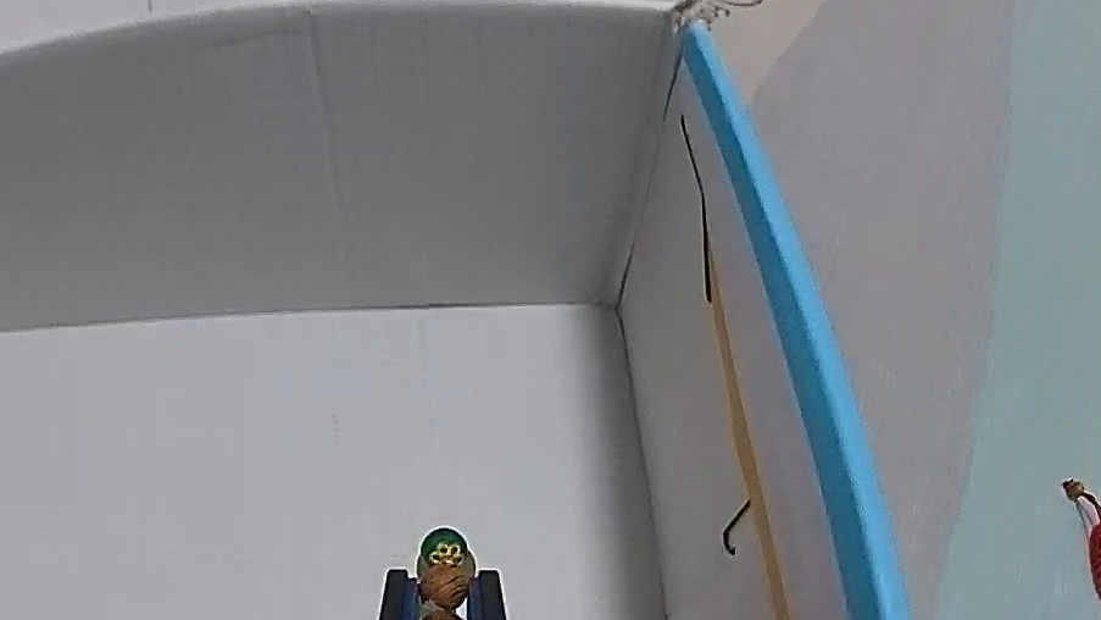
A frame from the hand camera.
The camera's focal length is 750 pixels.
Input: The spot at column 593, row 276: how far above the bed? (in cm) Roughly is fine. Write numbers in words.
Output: two centimetres
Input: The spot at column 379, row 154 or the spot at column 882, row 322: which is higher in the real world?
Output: the spot at column 379, row 154
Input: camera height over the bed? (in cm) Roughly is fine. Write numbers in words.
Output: twenty-one centimetres
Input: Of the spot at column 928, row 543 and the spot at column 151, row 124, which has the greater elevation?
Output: the spot at column 151, row 124
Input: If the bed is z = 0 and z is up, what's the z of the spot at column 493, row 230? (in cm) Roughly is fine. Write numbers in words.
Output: four centimetres
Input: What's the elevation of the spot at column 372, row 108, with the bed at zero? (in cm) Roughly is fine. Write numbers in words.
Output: nine centimetres
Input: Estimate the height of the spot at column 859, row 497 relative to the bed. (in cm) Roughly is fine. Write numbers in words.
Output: eleven centimetres
